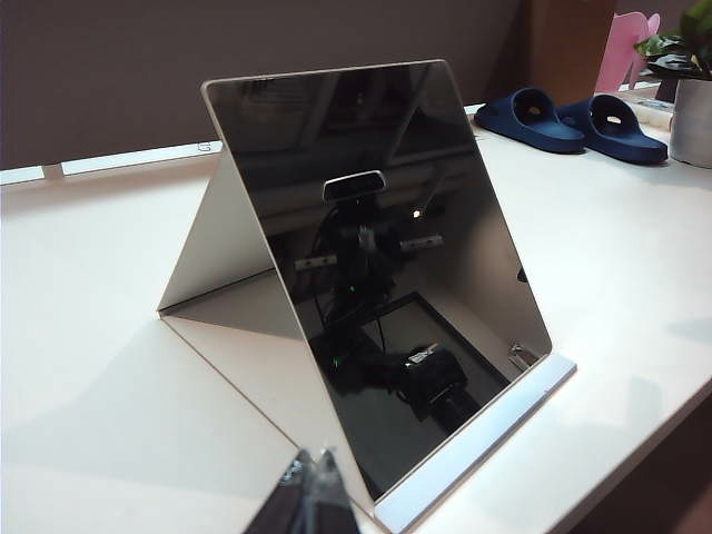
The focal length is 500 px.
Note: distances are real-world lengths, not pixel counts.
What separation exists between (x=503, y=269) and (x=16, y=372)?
0.346m

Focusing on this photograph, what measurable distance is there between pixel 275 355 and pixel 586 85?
40.95 inches

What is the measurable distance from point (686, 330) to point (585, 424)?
16.6 cm

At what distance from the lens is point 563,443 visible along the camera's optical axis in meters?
0.307

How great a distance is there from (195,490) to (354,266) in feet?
0.488

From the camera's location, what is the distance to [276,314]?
41.4 cm

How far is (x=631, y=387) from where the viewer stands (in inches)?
13.94

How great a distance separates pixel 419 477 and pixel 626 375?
18.3cm

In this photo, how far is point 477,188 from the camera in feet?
1.221

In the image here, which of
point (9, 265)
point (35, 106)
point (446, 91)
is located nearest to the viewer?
point (446, 91)

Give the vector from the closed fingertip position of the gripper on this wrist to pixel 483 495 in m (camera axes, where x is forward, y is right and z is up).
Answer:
(0.178, 0.073, -0.084)

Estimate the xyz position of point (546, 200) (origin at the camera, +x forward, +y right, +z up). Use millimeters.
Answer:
(669, 239, 89)

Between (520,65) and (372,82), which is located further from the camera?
(520,65)

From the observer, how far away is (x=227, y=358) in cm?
36.3

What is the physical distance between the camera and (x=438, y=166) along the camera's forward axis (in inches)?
13.86

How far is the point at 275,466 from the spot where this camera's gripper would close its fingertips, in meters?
0.207

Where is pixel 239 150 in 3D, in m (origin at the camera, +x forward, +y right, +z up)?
(0.264, -0.065, 0.061)

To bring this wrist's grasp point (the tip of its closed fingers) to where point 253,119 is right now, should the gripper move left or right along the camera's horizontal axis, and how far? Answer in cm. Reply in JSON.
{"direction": "left", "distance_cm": 5.1}

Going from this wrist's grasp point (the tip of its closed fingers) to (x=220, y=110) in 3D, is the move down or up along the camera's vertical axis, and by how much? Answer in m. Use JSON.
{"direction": "up", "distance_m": 0.119}

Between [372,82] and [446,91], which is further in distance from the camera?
[446,91]

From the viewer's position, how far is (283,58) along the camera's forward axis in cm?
77.8

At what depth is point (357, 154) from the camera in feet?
1.023

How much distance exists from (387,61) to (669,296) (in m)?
0.635

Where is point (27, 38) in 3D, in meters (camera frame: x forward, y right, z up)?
(0.575, -0.386, 0.263)

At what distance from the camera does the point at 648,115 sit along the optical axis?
3.603 feet

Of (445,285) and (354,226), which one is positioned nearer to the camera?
(354,226)

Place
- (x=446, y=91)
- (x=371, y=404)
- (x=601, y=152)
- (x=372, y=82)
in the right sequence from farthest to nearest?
(x=601, y=152), (x=446, y=91), (x=372, y=82), (x=371, y=404)
